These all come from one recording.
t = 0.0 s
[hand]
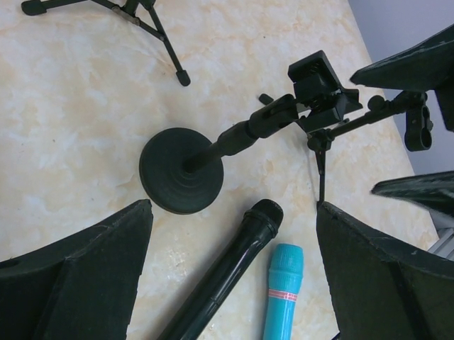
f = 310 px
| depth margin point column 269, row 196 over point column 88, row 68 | 9.9 cm |
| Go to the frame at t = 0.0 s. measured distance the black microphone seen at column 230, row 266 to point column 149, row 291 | 9.5 cm |
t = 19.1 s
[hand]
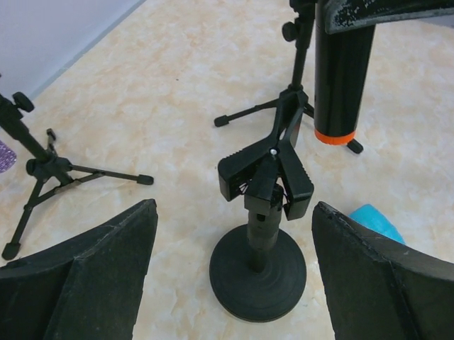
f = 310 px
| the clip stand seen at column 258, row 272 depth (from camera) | 33.5 cm |
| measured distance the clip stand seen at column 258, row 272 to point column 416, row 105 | 36.8 cm |
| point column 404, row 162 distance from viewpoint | 42.0 cm |
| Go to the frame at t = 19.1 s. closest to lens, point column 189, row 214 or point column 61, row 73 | point column 189, row 214 |
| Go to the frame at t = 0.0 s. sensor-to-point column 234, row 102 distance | 46.6 cm |
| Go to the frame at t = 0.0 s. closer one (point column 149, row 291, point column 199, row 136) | point column 149, row 291 |
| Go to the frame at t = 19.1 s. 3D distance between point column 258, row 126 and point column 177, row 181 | 14.9 cm |
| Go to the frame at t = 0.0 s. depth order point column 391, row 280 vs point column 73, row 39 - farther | point column 73, row 39 |
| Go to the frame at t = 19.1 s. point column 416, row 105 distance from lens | 47.4 cm |
